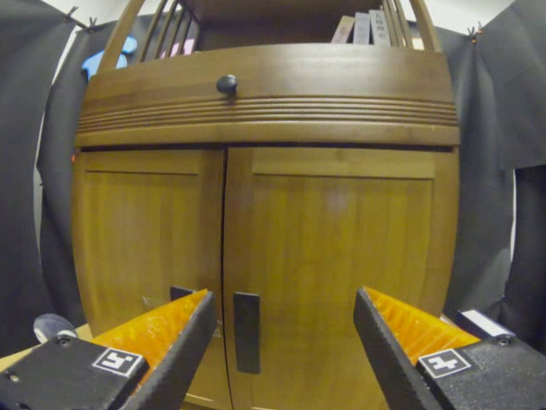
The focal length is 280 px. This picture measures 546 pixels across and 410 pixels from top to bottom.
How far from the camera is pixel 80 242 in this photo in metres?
0.390

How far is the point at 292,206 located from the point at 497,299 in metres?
0.831

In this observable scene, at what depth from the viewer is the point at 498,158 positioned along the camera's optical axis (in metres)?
0.677

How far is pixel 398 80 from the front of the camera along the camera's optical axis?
0.992 ft

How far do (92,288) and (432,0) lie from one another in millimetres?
2067

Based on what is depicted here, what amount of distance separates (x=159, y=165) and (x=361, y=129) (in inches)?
10.83

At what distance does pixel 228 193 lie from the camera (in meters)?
0.347

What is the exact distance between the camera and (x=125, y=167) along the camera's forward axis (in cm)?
37.2

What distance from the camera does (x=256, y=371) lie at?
35.0 cm

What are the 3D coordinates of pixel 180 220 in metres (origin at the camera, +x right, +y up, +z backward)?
(-0.124, -0.025, -0.359)

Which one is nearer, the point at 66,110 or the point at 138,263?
the point at 138,263

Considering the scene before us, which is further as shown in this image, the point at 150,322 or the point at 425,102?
the point at 425,102

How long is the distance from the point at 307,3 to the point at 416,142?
717 mm

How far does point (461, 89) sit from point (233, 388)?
115.6 centimetres

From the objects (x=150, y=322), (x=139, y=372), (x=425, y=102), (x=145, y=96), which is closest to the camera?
(x=139, y=372)

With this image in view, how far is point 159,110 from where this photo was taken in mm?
356

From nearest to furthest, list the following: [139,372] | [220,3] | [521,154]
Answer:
[139,372]
[521,154]
[220,3]

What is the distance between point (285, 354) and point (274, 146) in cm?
32.2

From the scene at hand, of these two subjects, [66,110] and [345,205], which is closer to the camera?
[345,205]

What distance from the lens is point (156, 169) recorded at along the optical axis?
36.4 cm

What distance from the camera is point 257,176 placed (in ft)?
1.115

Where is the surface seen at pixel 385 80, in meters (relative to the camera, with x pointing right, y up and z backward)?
(0.146, 0.181, -0.306)

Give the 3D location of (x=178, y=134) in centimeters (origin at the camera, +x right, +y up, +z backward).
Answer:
(-12.8, 10.6, -35.0)
